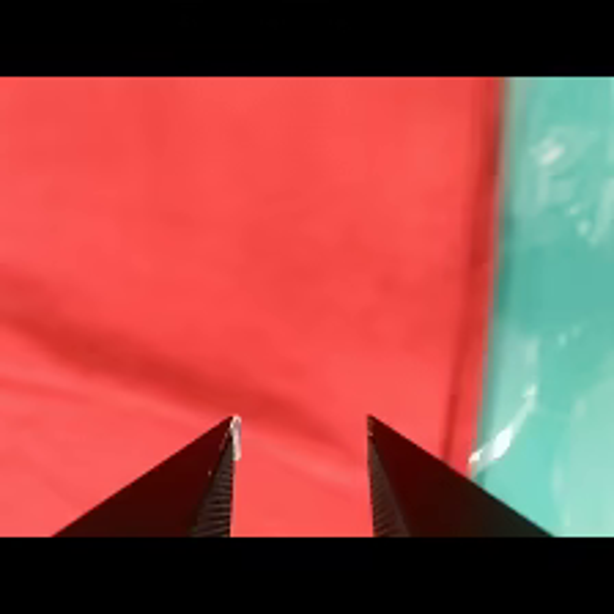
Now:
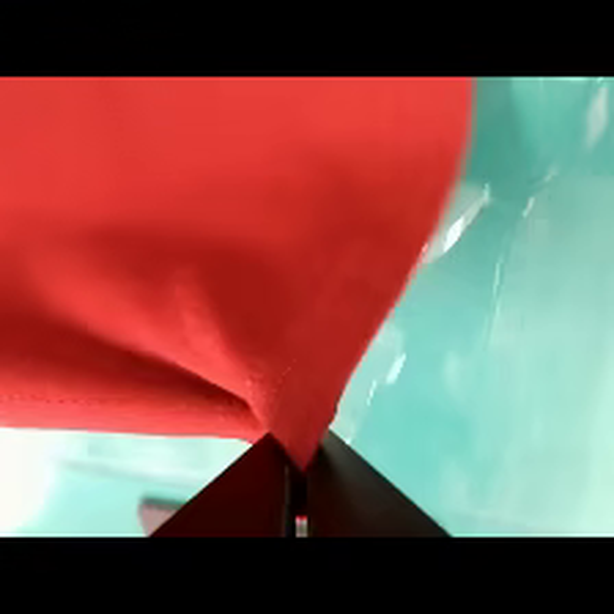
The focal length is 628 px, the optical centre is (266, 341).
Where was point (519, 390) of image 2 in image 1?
out of view
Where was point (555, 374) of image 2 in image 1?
out of view
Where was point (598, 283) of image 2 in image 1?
out of view
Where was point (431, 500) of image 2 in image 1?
out of view
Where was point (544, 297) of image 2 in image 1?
out of view
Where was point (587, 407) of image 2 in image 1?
out of view
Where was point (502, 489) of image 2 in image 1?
out of view
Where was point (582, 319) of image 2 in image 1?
out of view
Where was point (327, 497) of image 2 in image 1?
on the gripper
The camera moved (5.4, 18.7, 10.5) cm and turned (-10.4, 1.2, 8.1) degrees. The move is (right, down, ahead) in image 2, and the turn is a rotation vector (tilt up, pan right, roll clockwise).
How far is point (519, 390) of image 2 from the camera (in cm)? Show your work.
Same point in image 1: out of view, so can't triangulate
Estimated depth ≈ 25.8 cm
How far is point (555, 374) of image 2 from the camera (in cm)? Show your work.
Same point in image 1: out of view, so can't triangulate
Estimated depth ≈ 25.0 cm
